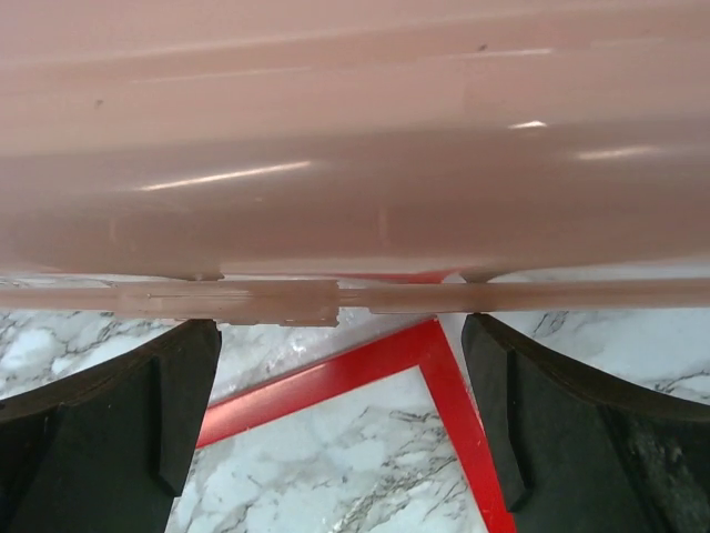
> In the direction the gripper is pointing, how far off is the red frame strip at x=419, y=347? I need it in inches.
1.5 inches.
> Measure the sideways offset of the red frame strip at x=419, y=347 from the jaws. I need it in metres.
0.040 metres right.
